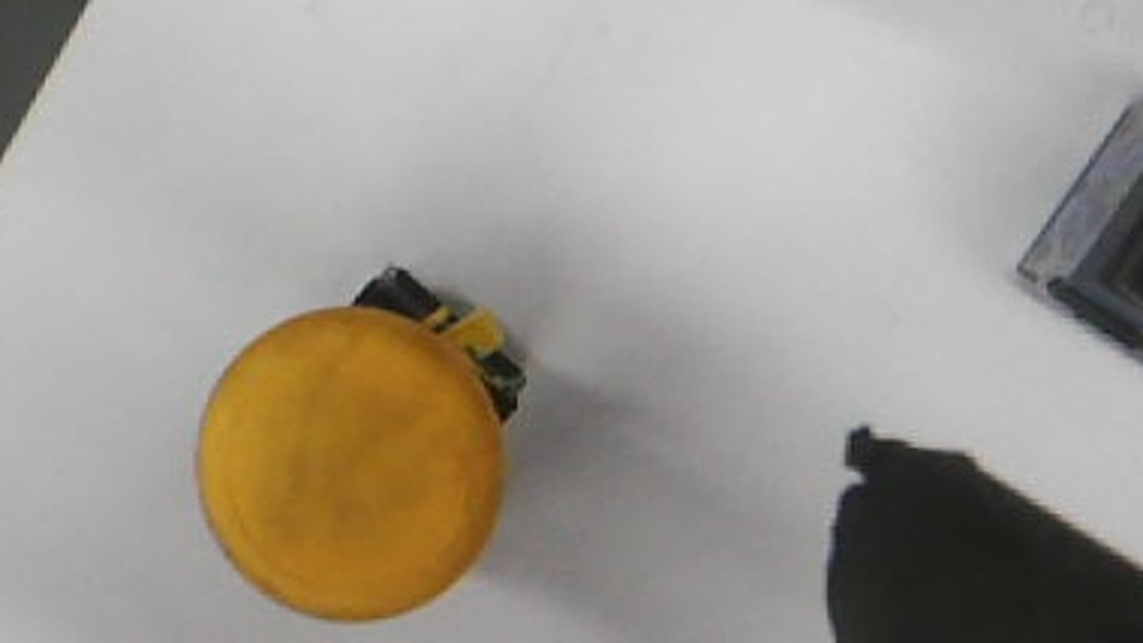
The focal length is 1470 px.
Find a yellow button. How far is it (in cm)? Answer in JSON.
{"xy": [353, 440], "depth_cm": 17.9}
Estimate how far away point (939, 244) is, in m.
0.24
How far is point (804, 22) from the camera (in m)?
0.25
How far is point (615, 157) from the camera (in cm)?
25.0
